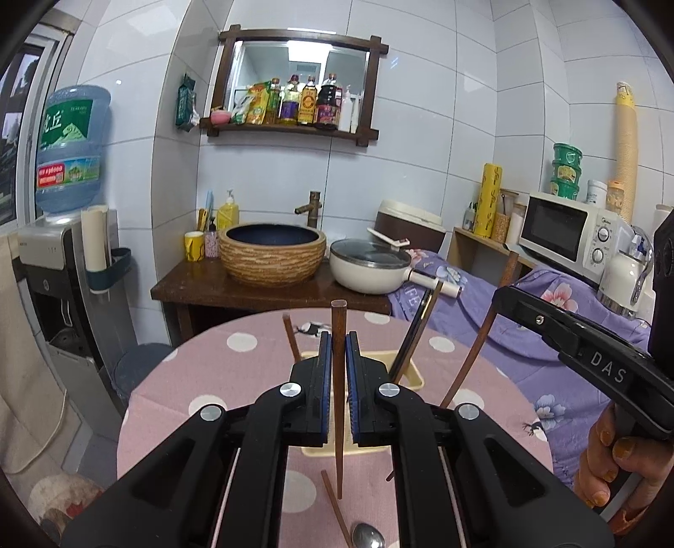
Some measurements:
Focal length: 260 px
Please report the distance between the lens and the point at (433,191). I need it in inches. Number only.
46
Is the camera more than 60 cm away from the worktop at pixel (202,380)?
no
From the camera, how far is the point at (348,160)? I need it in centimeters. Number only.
107
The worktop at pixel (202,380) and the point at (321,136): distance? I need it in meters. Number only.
1.01
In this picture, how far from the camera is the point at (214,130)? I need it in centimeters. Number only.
90
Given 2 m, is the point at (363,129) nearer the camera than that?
yes
